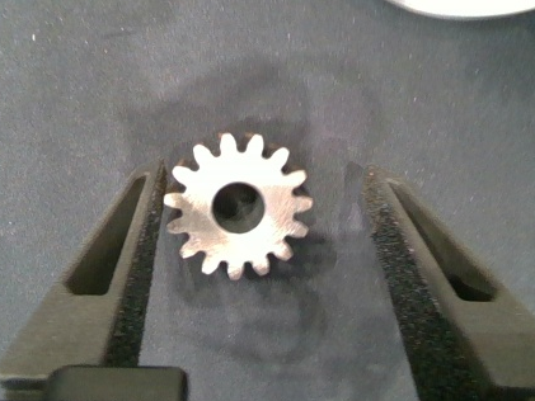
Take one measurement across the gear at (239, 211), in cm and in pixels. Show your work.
Real size ≈ 3.8 cm
Endpoints: (225, 133), (248, 262)
Size in the image = sqrt((248 - 225)^2 + (262 - 133)^2) = 131 px
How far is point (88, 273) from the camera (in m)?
0.084
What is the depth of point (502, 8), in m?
0.133
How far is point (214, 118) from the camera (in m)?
0.139
